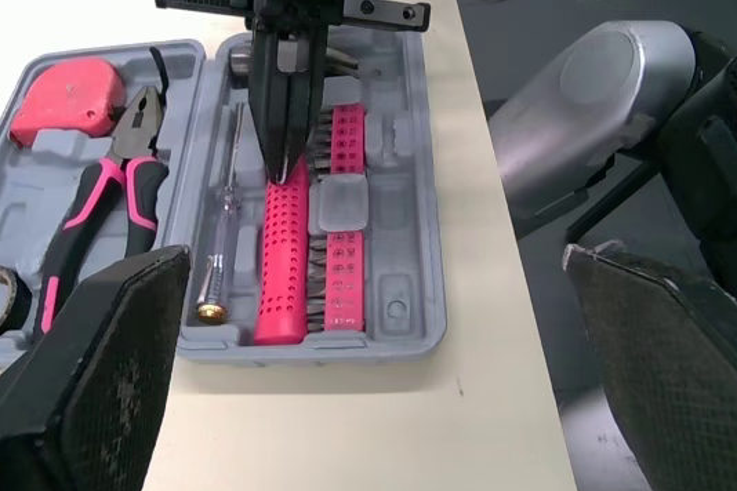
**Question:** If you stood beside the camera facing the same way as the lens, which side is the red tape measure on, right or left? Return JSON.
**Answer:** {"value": "left"}

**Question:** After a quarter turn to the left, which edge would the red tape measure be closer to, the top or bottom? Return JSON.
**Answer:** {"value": "bottom"}

